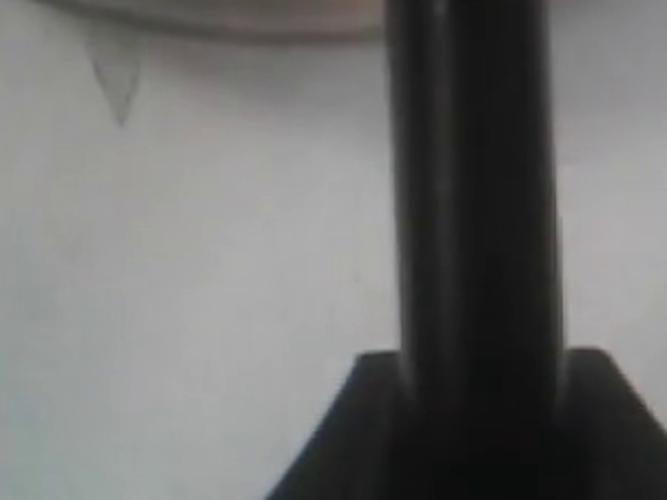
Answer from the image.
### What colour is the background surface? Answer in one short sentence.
The surface is a pale greyish white.

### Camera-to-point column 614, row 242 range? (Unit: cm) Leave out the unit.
20.4

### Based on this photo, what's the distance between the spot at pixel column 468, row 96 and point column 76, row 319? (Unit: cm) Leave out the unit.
15.6

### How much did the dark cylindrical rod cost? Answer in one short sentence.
I can't tell its price from the photo.

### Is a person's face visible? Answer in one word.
No

